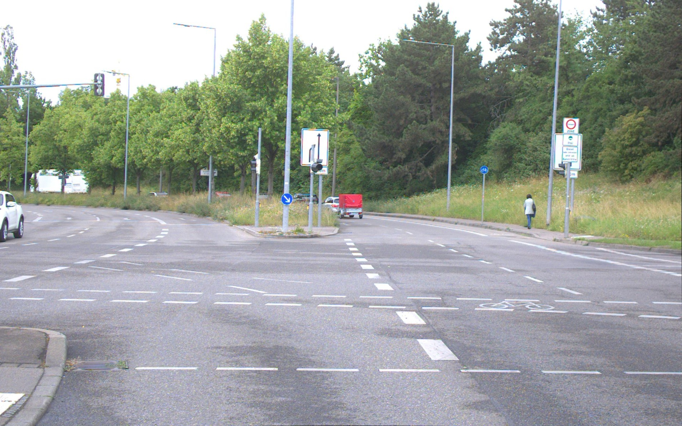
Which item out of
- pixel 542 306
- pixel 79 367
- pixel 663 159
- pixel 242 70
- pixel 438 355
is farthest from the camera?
pixel 663 159

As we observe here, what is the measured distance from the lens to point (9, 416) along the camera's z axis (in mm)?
7966

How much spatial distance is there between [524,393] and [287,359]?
8.33 feet

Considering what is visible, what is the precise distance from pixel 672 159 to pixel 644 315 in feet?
180

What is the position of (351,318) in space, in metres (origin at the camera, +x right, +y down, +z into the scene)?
(0.16, 1.32, 14.70)

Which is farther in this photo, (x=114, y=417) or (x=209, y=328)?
(x=209, y=328)

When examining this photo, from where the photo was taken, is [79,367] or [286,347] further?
[286,347]

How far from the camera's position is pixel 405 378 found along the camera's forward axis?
991cm

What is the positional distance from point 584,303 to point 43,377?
968cm

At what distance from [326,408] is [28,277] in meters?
13.3

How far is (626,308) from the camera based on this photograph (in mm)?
16673

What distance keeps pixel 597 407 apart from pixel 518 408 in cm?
58

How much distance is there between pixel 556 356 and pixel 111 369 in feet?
13.6

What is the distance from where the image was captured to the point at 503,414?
8.45 m

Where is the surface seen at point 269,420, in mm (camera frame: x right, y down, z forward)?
(-462, 1395, 8049)

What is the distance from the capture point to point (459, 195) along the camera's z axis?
7967 cm

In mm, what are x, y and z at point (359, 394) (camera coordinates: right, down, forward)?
(157, 1404, 9224)

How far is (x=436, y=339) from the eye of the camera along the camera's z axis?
12795mm

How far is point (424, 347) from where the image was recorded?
1194 cm

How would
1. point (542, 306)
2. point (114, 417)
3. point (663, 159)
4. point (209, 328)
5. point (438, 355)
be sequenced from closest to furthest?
1. point (114, 417)
2. point (438, 355)
3. point (209, 328)
4. point (542, 306)
5. point (663, 159)

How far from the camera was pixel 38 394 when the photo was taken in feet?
29.5

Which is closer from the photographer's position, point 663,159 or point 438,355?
point 438,355

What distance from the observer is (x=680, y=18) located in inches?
2738
